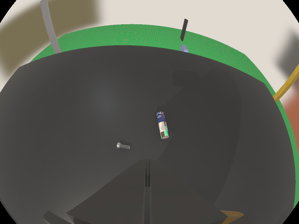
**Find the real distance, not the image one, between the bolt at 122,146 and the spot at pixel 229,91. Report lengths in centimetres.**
I'd say 35.2 centimetres.

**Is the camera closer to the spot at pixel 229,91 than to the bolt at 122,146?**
nope

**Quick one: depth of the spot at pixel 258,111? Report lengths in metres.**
Roughly 0.257 metres.

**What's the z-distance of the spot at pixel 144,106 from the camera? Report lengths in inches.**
It's 8.9 inches away.

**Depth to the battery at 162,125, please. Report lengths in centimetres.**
Around 19.0 centimetres.

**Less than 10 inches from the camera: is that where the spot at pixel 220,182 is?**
yep

